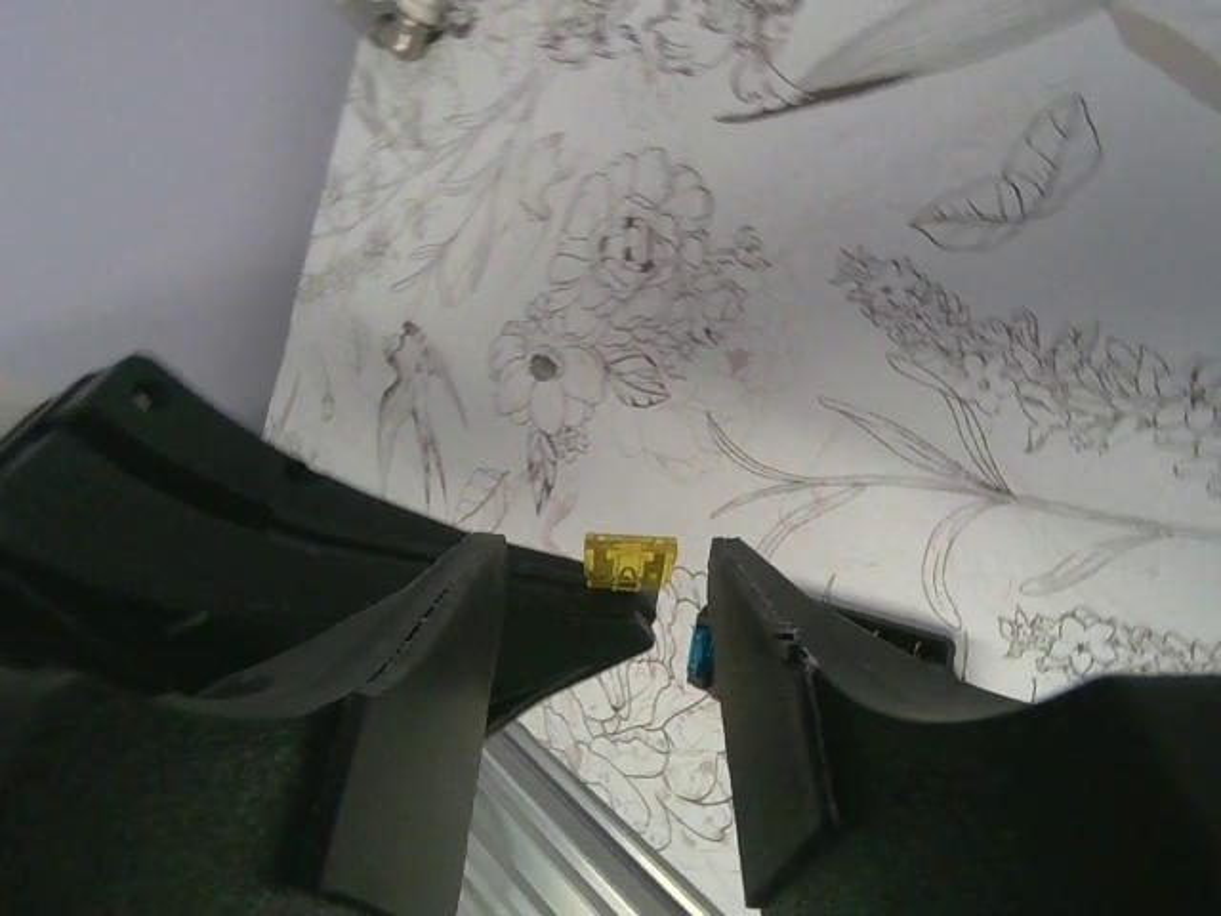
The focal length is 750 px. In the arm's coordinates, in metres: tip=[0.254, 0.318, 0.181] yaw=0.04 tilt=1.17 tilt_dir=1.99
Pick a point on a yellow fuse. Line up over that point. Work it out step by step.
Yellow fuse: at (620, 562)
Where the gripper would land: (638, 554)
Gap right in the image ≈ -0.001 m
Gap up in the image ≈ -0.002 m
Image right, in the arm's axes = (cos(yaw), sin(yaw)) = (cos(0.04), sin(0.04)) = (0.999, 0.040)
Image up, in the arm's axes = (-sin(yaw), cos(yaw)) = (-0.040, 0.999)
Move = gap right × image right + gap up × image up = -0.001 × (0.999, 0.040) + (-0.002) × (-0.040, 0.999) = (-0.001, -0.002) m
Goal = tip + move = (0.254, 0.318) + (-0.001, -0.002) = (0.253, 0.316) m
Distance to move = √((-0.001)² + (-0.002)²) = 0.002 m
Lined up to begin with (within 0.02 m)? 0.002 < 0.02, so yes
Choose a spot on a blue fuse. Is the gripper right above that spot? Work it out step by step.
Blue fuse: at (701, 666)
Where the gripper would land: (638, 554)
Gap right in the image ≈ -0.075 m (measured parallel to the ground, though from here the point appears right of the landing spot)
Gap up in the image ≈ -0.041 m
Image right, in the arm's axes = (cos(yaw), sin(yaw)) = (cos(0.04), sin(0.04)) = (0.999, 0.040)
Image up, in the arm's axes = (-sin(yaw), cos(yaw)) = (-0.040, 0.999)
Move = gap right × image right + gap up × image up = -0.075 × (0.999, 0.040) + (-0.041) × (-0.040, 0.999) = (-0.073, -0.044) m
Goal = tip + move = (0.254, 0.318) + (-0.073, -0.044) = (0.181, 0.274) m
Distance to move = √((-0.073)² + (-0.044)²) = 0.085 m
Lined up (within 0.02 m)? 0.085 ≥ 0.02, so no
